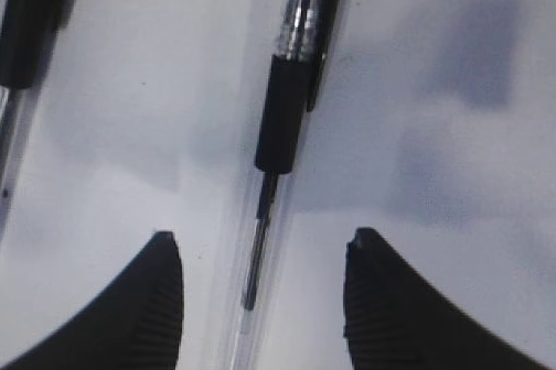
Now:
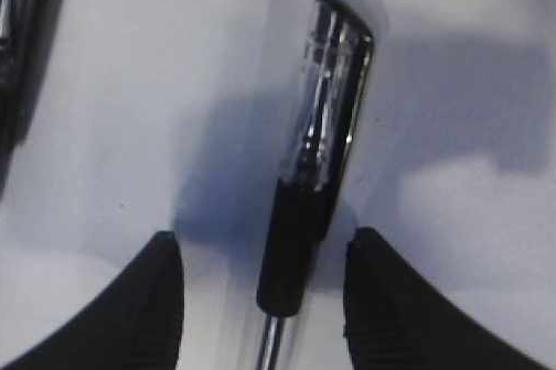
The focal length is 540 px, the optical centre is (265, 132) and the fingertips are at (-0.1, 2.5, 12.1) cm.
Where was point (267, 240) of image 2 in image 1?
[263, 110]
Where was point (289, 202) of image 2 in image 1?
[282, 73]
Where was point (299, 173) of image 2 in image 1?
[290, 46]
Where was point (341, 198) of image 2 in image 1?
[328, 78]
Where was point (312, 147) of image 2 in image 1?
[301, 21]
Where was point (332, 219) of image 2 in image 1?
[319, 94]
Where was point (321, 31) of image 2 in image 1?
out of view
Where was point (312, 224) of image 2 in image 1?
[302, 91]
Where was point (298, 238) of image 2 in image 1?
[289, 104]
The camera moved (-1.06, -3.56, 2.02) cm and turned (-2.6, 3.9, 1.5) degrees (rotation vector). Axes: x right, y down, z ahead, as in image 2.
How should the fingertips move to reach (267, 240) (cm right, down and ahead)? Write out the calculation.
Match in image 1: (263, 110)
Lens distortion: small
Without the rotation = (263, 110) rotated by (2.6, -3.9, -1.5) degrees = (225, 86)
Parallax in y = 86 - 240 = -154 px
Pixels from centre = 86 - 132 = -46 px
Depth = (focal length * move down - pixels from centre * move ahead) / parallax = (540 * (-3.56) - (-46) * 2.02) / (-154) = (-1922.4 - (-92.92)) / (-154) = -1829.48 / (-154) = 11.9 cm
Right of the camera = (x - centre x) * depth / focal length = (267 - 265) * 11.9 / 540 = 0.0 cm
Down from the camera = (y - centre y) * depth / focal length = (240 - 132) * 11.9 / 540 = 2.4 cm
From the fingertips = (right, down, depth) - fingertips = (0.0, 2.4, 11.9) - (-0.1, 2.5, 12.1) = (0.1, -0.1, -0.2) cm
Between the fingers? yes
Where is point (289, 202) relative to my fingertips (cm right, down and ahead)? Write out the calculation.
Match in image 1: (282, 73)
Lens distortion: small
Without the rotation = (282, 73) rotated by (2.6, -3.9, -1.5) degrees = (243, 48)
Parallax in y = 48 - 202 = -154 px
Pixels from centre = 48 - 132 = -84 px
Depth = (focal length * move down - pixels from centre * move ahead) / parallax = (540 * (-3.56) - (-84) * 2.02) / (-154) = (-1922.4 - (-169.68)) / (-154) = -1752.72 / (-154) = 11.4 cm
Right of the camera = (x - centre x) * depth / focal length = (289 - 265) * 11.4 / 540 = 0.5 cm
Down from the camera = (y - centre y) * depth / focal length = (202 - 132) * 11.4 / 540 = 1.5 cm
From the fingertips = (right, down, depth) - fingertips = (0.5, 1.5, 11.4) - (-0.1, 2.5, 12.1) = (0.6, -1.0, -0.7) cm
Between the fingers? maybe
